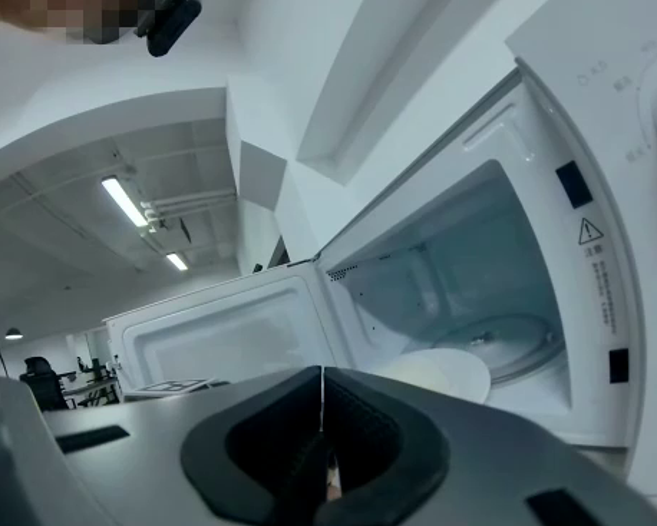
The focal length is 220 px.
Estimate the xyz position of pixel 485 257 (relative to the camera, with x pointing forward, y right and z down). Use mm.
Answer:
(357, 295, -10)

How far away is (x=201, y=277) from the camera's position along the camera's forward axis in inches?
198.54

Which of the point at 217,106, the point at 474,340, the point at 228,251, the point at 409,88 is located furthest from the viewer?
the point at 228,251

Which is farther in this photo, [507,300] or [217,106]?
[217,106]

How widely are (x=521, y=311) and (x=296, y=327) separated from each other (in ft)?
1.189

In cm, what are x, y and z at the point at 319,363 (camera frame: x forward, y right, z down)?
(32.1, -1.4, 15.7)

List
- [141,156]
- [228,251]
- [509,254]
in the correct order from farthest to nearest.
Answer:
1. [228,251]
2. [141,156]
3. [509,254]

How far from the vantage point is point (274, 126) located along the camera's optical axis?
0.809m

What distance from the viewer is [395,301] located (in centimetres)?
41.6

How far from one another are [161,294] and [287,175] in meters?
5.583

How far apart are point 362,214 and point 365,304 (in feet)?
0.650

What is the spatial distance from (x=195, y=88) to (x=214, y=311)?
1239mm

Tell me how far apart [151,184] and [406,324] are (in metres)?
3.451

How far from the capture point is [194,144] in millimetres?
2136

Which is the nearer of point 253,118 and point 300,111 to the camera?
point 300,111

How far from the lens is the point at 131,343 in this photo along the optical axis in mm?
242

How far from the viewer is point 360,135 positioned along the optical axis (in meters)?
0.669

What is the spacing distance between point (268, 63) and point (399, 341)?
4.035ft

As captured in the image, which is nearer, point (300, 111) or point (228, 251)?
point (300, 111)

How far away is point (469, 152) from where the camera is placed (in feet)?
0.382

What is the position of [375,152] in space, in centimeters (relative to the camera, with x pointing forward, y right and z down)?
(63.7, 14.9, -35.1)

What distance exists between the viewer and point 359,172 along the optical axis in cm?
73.2

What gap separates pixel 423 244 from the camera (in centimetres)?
45.5
